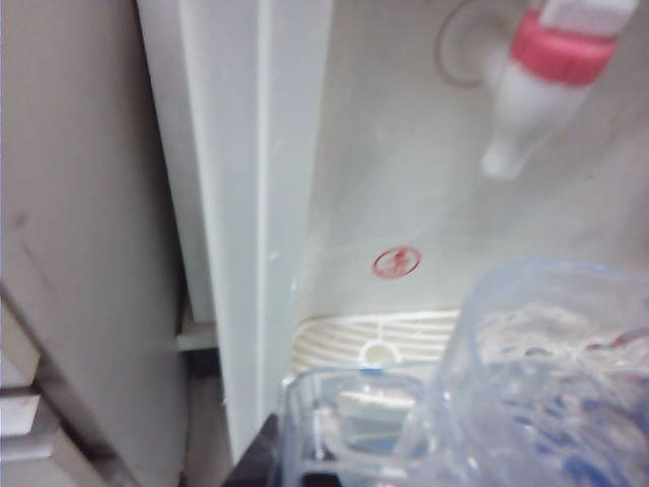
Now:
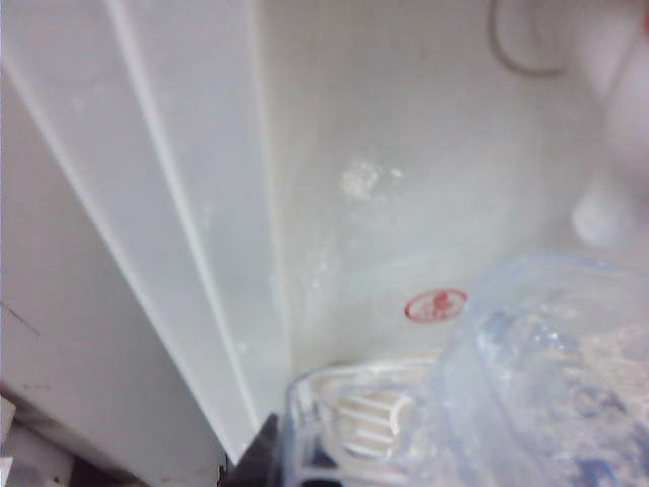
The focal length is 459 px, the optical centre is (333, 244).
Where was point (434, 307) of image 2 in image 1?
[395, 264]
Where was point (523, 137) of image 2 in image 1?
[456, 125]
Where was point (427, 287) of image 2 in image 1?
[389, 246]
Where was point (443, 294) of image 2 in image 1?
[402, 252]
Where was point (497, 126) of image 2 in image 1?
[440, 116]
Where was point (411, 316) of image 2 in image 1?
[378, 270]
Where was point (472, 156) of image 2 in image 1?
[423, 137]
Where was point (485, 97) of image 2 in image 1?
[432, 95]
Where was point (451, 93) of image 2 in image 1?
[411, 91]
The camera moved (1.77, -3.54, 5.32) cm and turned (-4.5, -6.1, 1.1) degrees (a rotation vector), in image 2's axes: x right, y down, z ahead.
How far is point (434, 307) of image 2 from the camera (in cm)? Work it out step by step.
In image 1: (395, 264)
Lens distortion: small
With the camera's turn undone = (395, 264) rotated by (4.5, 6.1, -1.1) degrees = (446, 226)
Disparity in y = 226 − 307 = -81 px
Pixels from centre = 226 − 244 = -18 px
Depth = (focal length × move down − pixels from centre × move ahead) ÷ disparity = (459 × (-3.54) − (-18) × 5.32) ÷ (-81) = (-1624.86 − (-95.76)) ÷ (-81) = -1529.1 ÷ (-81) = 18.9 cm
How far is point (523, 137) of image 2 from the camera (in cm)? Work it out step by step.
In image 1: (456, 125)
Lens distortion: small
With the camera's turn undone = (456, 125) rotated by (4.5, 6.1, -1.1) degrees = (511, 78)
Disparity in y = 78 − 137 = -59 px
Pixels from centre = 78 − 244 = -166 px
Depth = (focal length × move down − pixels from centre × move ahead) ÷ disparity = (459 × (-3.54) − (-166) × 5.32) ÷ (-59) = (-1624.86 − (-883.12)) ÷ (-59) = -741.74 ÷ (-59) = 12.6 cm
